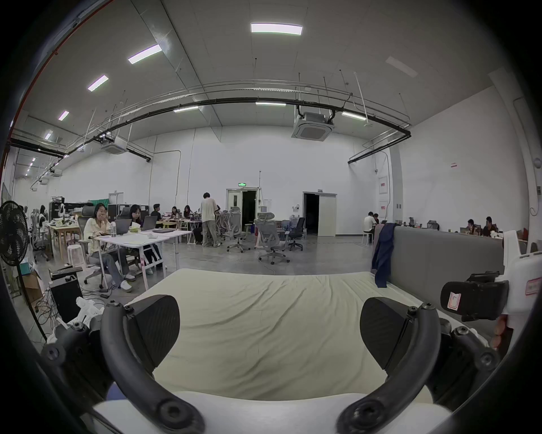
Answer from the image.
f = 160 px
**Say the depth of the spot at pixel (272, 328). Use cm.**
About 69.9 centimeters.

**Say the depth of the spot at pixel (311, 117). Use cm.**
About 345.3 centimeters.

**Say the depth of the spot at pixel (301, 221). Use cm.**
About 463.4 centimeters.

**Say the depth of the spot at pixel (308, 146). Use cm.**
About 733.9 centimeters.

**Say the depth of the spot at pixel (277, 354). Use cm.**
About 51.9 centimeters.

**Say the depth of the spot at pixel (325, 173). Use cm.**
About 742.7 centimeters.

